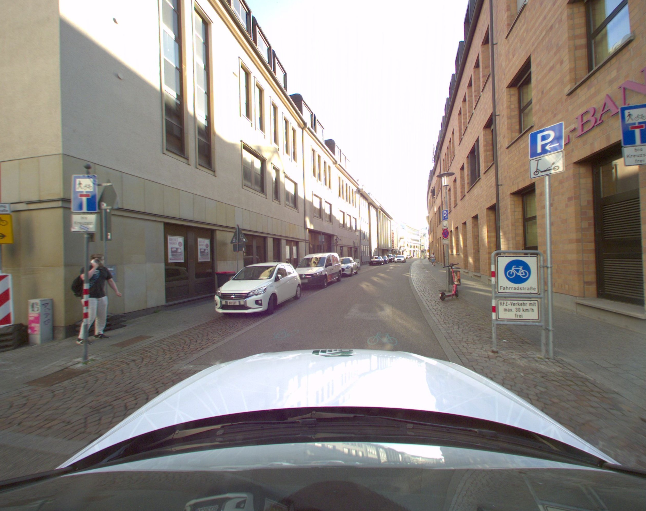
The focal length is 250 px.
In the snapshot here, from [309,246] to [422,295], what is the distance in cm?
1276

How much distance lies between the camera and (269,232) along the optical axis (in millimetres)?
14455

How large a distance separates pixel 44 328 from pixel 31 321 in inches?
29.2

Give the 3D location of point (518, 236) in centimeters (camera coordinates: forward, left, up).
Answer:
(864, -689, 65)

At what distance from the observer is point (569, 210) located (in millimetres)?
5948

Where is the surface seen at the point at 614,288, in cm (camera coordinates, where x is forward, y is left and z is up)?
(522, -627, -71)

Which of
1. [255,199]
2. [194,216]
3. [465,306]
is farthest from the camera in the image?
[255,199]

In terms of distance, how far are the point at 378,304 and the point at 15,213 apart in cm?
893

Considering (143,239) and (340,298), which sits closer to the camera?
(143,239)

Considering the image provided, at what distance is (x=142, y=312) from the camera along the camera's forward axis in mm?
7244

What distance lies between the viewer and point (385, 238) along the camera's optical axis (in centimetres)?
6453

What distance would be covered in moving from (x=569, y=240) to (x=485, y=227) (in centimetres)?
628

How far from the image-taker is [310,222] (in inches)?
826

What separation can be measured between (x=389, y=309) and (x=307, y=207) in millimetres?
14896

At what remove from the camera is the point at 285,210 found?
655 inches

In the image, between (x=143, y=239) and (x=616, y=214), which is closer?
(x=616, y=214)

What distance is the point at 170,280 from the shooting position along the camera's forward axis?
8.31 m

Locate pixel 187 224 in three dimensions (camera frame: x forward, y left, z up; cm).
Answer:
(881, 471, 105)

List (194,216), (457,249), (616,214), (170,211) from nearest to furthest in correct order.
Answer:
(616,214)
(170,211)
(194,216)
(457,249)

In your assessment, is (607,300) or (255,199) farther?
(255,199)

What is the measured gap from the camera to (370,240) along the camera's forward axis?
47875mm

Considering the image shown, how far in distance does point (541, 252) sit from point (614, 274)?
192cm

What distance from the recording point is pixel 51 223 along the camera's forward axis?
5799mm
